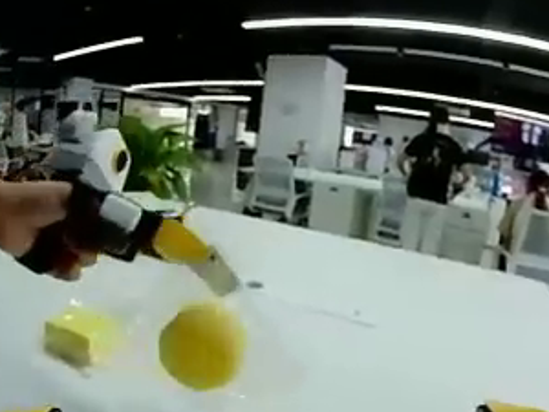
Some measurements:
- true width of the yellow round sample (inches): 2.6
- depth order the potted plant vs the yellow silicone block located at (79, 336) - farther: potted plant
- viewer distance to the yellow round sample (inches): 11.0
